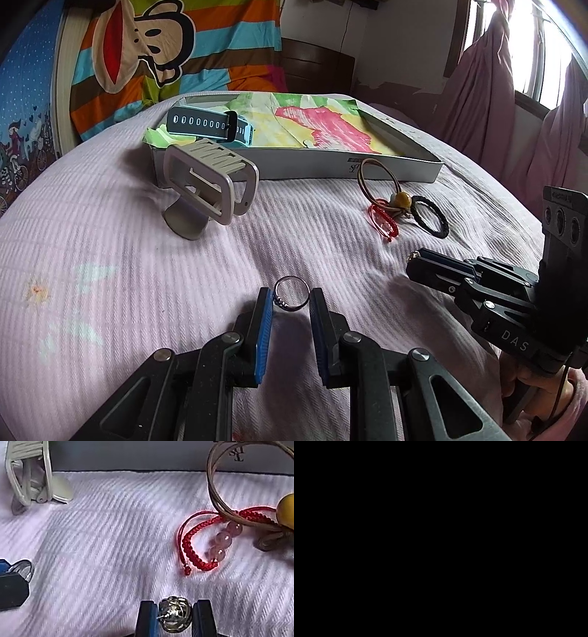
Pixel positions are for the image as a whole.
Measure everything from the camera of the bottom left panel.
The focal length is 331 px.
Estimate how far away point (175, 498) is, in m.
0.187
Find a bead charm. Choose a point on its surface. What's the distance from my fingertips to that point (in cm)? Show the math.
Where the fingertips would meet: at (171, 618), depth ≈ 12.9 cm
Bead charm: at (176, 614), depth ≈ 12.3 cm
Ahead = object depth - fingertip depth = 12.3 - 12.9 = -0.6 cm
Right of the fingertips ≈ 0.2 cm
Down from the fingertips ≈ -0.4 cm
Total distance = √(ahead² + right² + down²) = √((-0.6)² + 0.2² + (-0.4)²) = 0.7 cm
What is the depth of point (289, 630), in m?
0.110
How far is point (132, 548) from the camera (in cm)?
17.0
